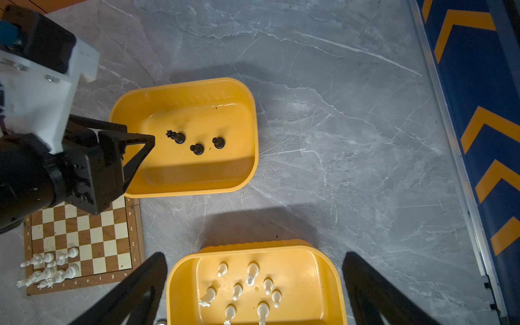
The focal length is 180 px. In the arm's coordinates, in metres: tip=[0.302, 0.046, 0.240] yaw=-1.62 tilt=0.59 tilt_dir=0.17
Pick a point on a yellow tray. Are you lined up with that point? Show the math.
Yellow tray: at (208, 110)
Going straight down, the gripper lands at: (270, 202)
Gap right in the image ≈ -0.115 m
Gap up in the image ≈ 0.161 m
Image right, in the arm's axes = (cos(yaw), sin(yaw)) = (cos(-1.62), sin(-1.62)) = (-0.049, -0.999)
Image up, in the arm's axes = (-sin(yaw), cos(yaw)) = (0.999, -0.049)
Move = gap right × image right + gap up × image up = -0.115 × (-0.049, -0.999) + 0.161 × (0.999, -0.049) = (0.166, 0.107) m
New position = tip + move = (0.302, 0.046) + (0.166, 0.107) = (0.468, 0.153) m
Distance to move = √(0.166² + 0.107²) = 0.197 m
Lined up (within 0.02 m)? 0.197 ≥ 0.02, so no
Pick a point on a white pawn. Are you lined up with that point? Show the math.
White pawn: at (253, 269)
Going straight down, the gripper lands at: (270, 202)
Gap right in the image ≈ -0.029 m
Gap up in the image ≈ -0.100 m
Image right, in the arm's axes = (cos(yaw), sin(yaw)) = (cos(-1.62), sin(-1.62)) = (-0.049, -0.999)
Image up, in the arm's axes = (-sin(yaw), cos(yaw)) = (0.999, -0.049)
Move = gap right × image right + gap up × image up = -0.029 × (-0.049, -0.999) + (-0.100) × (0.999, -0.049) = (-0.098, 0.034) m
New position = tip + move = (0.302, 0.046) + (-0.098, 0.034) = (0.204, 0.080) m
Distance to move = √((-0.098)² + 0.034²) = 0.104 m
Lined up (within 0.02 m)? 0.104 ≥ 0.02, so no
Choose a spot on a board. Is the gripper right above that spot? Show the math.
Board: at (105, 235)
Going straight down, the gripper lands at: (270, 202)
Gap right in the image ≈ -0.304 m
Gap up in the image ≈ -0.057 m
Image right, in the arm's axes = (cos(yaw), sin(yaw)) = (cos(-1.62), sin(-1.62)) = (-0.049, -0.999)
Image up, in the arm's axes = (-sin(yaw), cos(yaw)) = (0.999, -0.049)
Move = gap right × image right + gap up × image up = -0.304 × (-0.049, -0.999) + (-0.057) × (0.999, -0.049) = (-0.042, 0.306) m
New position = tip + move = (0.302, 0.046) + (-0.042, 0.306) = (0.260, 0.352) m
Distance to move = √((-0.042)² + 0.306²) = 0.309 m
Lined up (within 0.02 m)? 0.309 ≥ 0.02, so no
